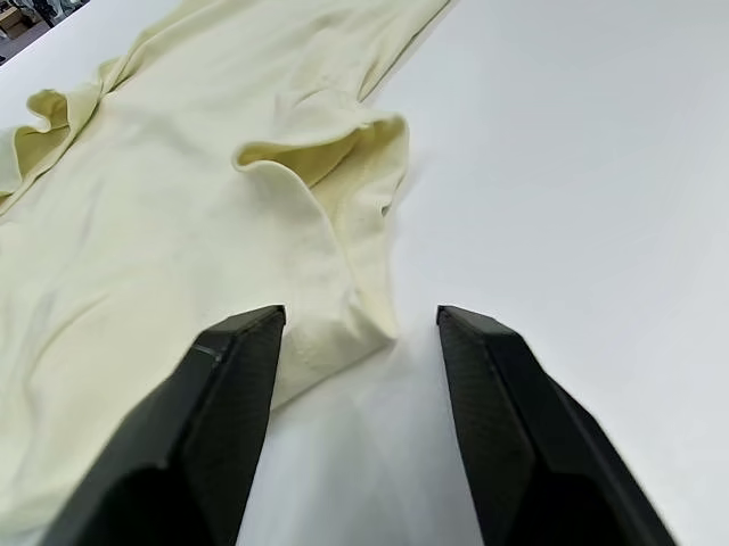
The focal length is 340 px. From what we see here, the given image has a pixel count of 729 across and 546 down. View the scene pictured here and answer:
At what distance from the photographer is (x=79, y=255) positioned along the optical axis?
0.579 feet

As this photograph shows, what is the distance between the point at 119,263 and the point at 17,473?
89mm

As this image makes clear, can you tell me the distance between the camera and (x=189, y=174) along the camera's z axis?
18.5 centimetres

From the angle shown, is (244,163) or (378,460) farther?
(244,163)

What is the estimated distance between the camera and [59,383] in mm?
130

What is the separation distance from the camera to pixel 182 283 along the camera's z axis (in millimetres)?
142

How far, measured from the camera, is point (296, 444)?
9.8cm

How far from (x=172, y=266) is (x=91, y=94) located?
0.245 metres

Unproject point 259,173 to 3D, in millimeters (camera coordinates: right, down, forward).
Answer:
(-41, -47, 135)

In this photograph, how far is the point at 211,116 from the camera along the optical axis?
0.214 m

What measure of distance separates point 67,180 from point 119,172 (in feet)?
0.173

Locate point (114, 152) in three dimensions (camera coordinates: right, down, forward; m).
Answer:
(-0.168, -0.094, 0.233)

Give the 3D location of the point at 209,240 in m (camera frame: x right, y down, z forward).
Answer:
(-0.067, -0.023, 0.149)

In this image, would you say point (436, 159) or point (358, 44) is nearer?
point (436, 159)

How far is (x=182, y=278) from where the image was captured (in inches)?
5.67

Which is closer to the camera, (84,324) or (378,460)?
(378,460)

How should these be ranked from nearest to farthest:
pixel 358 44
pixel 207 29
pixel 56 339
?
1. pixel 56 339
2. pixel 358 44
3. pixel 207 29

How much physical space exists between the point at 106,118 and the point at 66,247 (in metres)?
0.143

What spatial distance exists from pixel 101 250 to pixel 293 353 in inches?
5.27

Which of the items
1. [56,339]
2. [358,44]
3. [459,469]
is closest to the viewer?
[459,469]

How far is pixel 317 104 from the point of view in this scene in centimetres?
16.9

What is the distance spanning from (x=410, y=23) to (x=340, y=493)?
0.241 metres

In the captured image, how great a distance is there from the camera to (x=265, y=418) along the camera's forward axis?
0.269 feet
